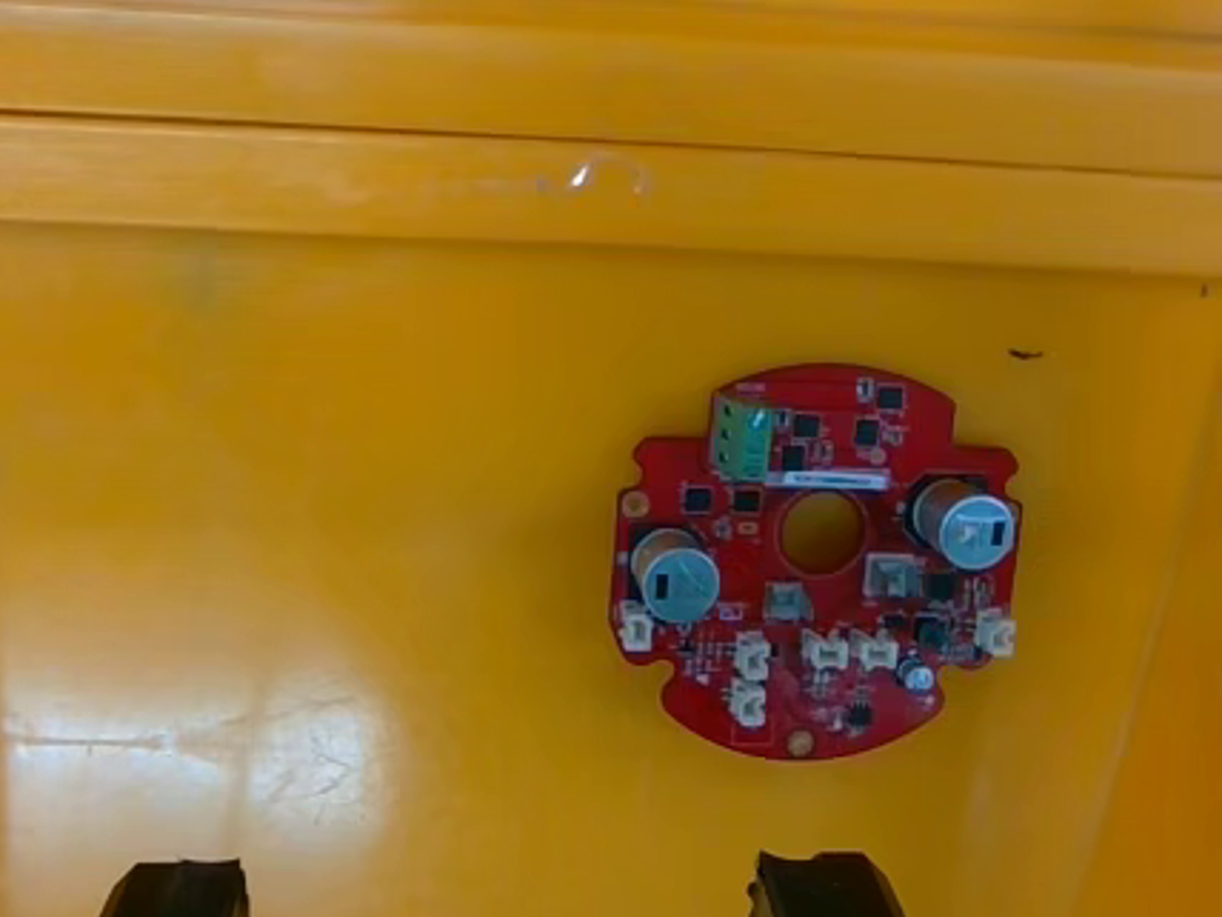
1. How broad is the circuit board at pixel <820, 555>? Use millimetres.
90 millimetres
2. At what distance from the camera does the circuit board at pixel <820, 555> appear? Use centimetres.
25.2 centimetres
